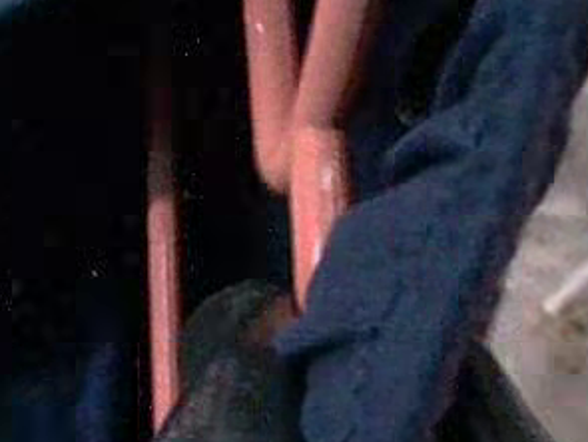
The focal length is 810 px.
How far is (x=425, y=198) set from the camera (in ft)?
0.210

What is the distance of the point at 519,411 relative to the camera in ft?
0.214

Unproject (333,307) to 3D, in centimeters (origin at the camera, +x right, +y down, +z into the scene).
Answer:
(0.3, 0.7, 6.5)

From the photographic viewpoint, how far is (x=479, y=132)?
63mm

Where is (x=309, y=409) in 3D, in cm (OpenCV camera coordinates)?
(0.1, 1.5, 6.3)

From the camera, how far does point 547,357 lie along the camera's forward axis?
1085 mm

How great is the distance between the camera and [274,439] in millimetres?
61

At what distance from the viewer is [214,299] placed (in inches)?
3.56

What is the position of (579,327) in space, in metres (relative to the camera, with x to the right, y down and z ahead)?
(0.400, 0.152, 1.132)

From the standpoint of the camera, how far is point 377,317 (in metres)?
0.061

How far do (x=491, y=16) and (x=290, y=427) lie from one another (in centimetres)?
3.7

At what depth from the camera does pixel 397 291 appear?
61 mm

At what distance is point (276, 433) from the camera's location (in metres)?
0.062
